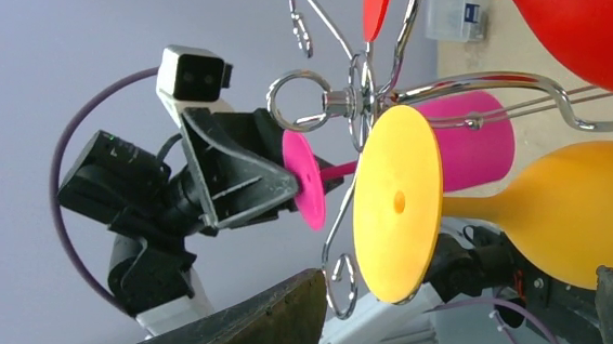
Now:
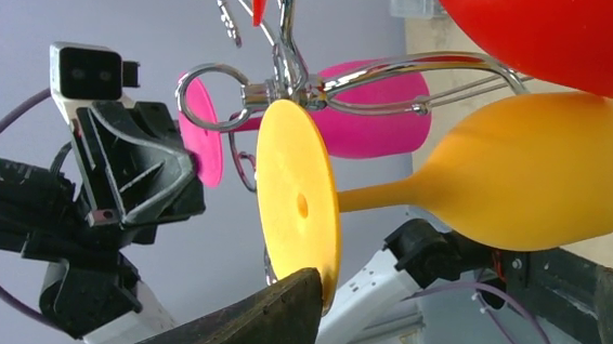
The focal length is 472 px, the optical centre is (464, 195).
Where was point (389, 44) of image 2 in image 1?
[420, 66]
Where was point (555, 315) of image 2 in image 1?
[574, 335]
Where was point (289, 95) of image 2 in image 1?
[370, 103]
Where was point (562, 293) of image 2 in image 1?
[584, 314]
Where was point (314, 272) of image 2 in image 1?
on the gripper
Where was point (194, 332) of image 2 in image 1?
on the gripper
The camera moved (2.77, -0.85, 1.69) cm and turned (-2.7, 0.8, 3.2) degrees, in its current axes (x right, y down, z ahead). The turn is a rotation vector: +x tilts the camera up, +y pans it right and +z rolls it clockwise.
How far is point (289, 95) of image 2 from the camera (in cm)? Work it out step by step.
Same point in image 1: (370, 103)
Lens distortion: small
With the camera's turn undone = (370, 103) rotated by (2.7, -0.8, -3.2) degrees = (356, 85)
Disparity in x = 356 − 289 = 67 px
Pixels from centre = 356 − 464 = -108 px
Depth = (focal length × move right − pixels from centre × move ahead) / disparity = (472 × 2.77 − (-108) × 1.69) / 67 = (1307.44 − (-182.52)) / 67 = 1489.96 / 67 = 22.2 cm
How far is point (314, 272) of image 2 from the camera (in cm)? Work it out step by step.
Same point in image 1: it moves with the camera, so can't triangulate
Depth by eye ≈ 13.7 cm
